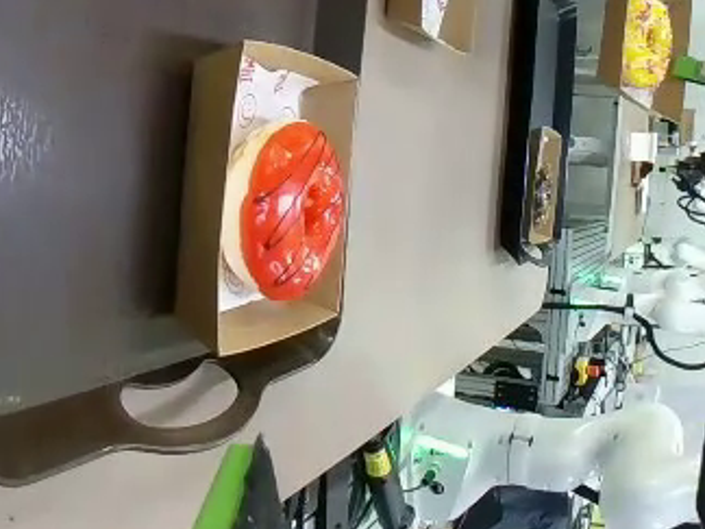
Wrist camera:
Tell me the distance from the viewpoint to the point at x=316, y=525. (in inches) Number only.
35.2

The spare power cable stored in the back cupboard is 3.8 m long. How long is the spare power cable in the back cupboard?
3.8 m

Please identify which of the point at x=310, y=340 and the red donut at x=290, y=210 is nearest the camera.
red donut at x=290, y=210

Is the point at x=357, y=9 or the point at x=327, y=373 the nearer one?
point at x=357, y=9

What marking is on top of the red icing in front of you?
Thin dark lines are drizzled across the red icing.

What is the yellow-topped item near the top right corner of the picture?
A donut with yellow icing

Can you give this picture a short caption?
Boxed donuts in a robotics workspace

